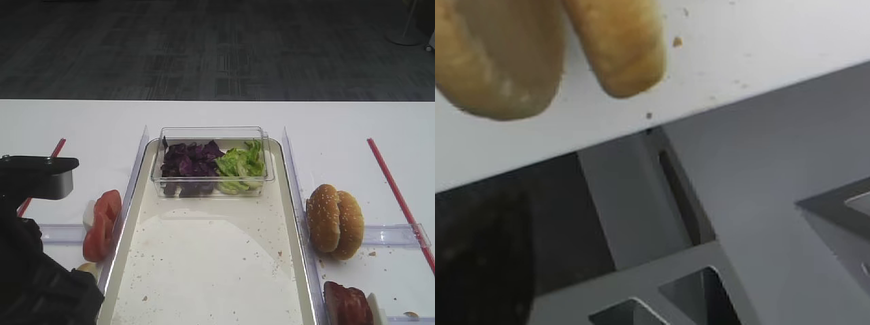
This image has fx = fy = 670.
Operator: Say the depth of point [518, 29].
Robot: 16.7 centimetres
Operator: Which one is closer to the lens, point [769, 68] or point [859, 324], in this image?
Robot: point [769, 68]
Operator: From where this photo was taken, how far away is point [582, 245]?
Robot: 117.3 centimetres
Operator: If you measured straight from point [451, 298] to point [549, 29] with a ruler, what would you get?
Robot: 10.9 centimetres
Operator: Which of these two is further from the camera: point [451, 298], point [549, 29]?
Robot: point [549, 29]
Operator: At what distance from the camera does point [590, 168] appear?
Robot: 82.6 centimetres
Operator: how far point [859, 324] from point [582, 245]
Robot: 78.9 centimetres
